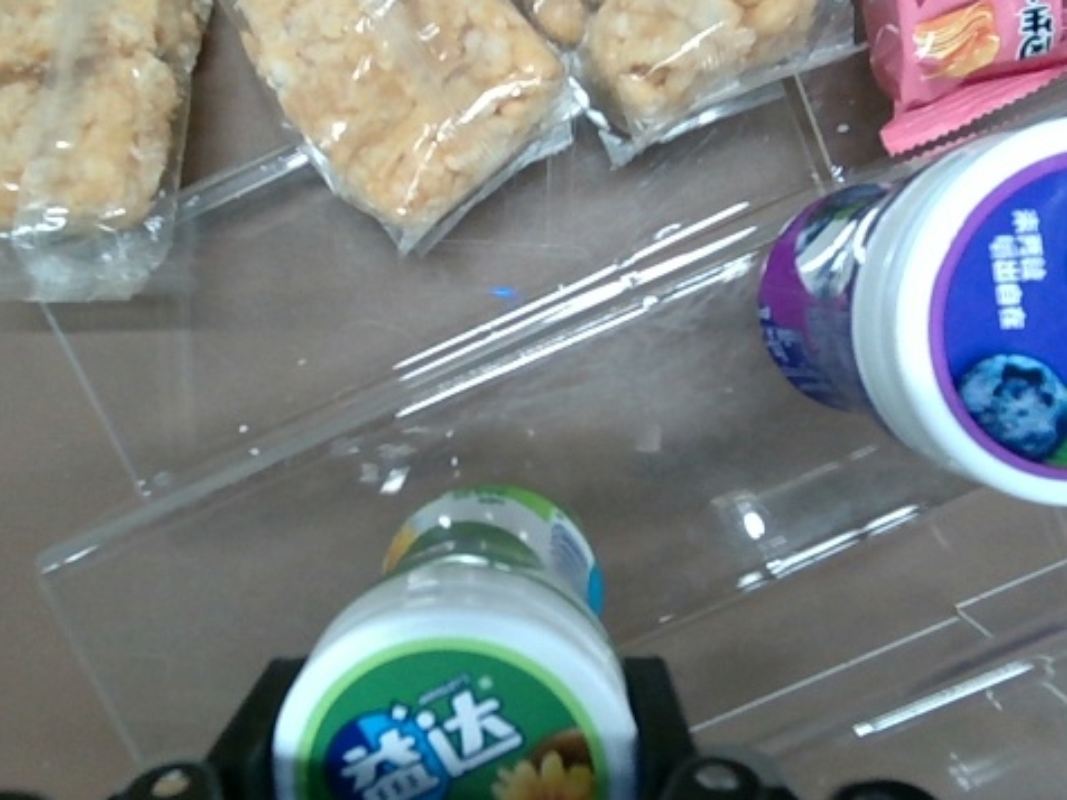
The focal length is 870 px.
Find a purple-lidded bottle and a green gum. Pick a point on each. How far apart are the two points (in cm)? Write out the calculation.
Purple-lidded bottle: at (1054, 317), depth ≈ 11.7 cm
Green gum: at (458, 763), depth ≈ 12.2 cm
Gap in the image plane ≈ 10.3 cm
Depth gap = 12.2 - 11.7 = 0.5 cm
Distance = √(gap in the image plane² + depth gap²) = √(10.3² + 0.5²) = 10.3 cm
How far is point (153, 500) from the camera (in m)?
0.29
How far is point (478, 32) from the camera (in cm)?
23.3
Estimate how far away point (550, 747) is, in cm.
12.1
